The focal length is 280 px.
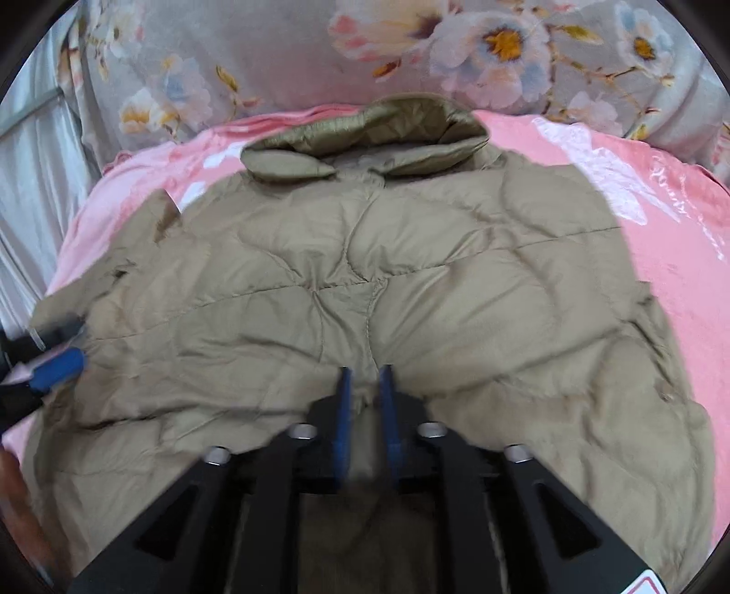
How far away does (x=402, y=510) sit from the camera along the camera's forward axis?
0.075 m

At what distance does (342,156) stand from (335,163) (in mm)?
17

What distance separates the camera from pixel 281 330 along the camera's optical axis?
0.135m

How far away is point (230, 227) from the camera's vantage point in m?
0.216

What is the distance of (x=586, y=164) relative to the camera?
0.266 meters

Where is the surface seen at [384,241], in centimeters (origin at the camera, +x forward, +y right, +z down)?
(16.3, 1.0, -3.9)

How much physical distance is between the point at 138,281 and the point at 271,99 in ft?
1.375

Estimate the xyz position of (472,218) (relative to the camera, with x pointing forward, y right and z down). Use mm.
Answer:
(166, 68, -57)

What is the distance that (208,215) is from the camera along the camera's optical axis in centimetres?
24.6

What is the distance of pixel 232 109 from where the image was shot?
1.361 feet

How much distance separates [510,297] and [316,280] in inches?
4.10

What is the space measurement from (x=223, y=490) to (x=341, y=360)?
0.075 meters

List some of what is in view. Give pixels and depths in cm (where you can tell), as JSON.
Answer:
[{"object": "tan quilted jacket", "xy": [409, 283], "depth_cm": 14.6}, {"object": "pink blanket", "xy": [685, 220]}]

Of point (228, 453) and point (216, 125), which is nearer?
point (228, 453)

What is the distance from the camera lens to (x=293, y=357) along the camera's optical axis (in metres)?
0.123

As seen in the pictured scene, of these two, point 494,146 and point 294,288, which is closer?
point 294,288

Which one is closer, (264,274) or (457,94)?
(264,274)

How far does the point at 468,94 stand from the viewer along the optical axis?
0.350 meters
